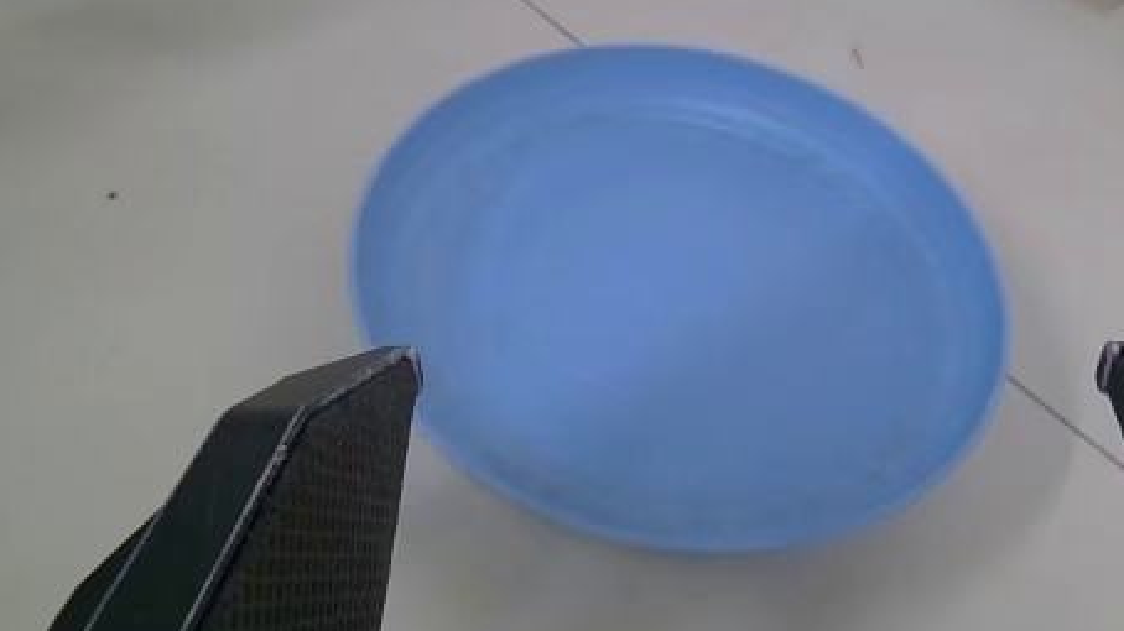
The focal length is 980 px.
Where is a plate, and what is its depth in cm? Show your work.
Location: (696, 303)
Endpoints: (355, 299), (1003, 299)
Apparent size = 1003 − 355 = 648 px
Actual size ≈ 20.0 cm
Distance = focal length × actual size ÷ apparent size = 980 × 20.0 ÷ 648 = 30.2 cm
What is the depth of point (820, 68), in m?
0.421
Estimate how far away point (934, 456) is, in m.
0.266
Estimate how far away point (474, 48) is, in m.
0.392
